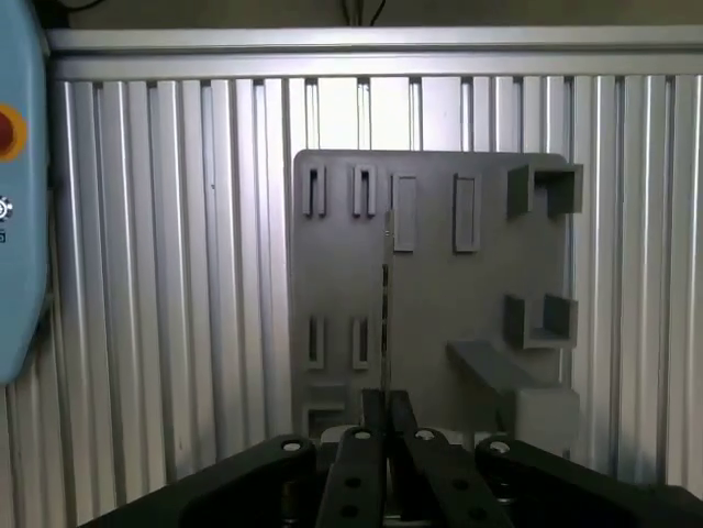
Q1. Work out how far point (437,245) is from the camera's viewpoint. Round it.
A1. 33 cm

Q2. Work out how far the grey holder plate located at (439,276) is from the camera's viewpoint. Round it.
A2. 33 cm

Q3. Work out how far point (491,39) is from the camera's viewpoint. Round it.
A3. 33 cm

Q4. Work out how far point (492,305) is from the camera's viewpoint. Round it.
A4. 33 cm

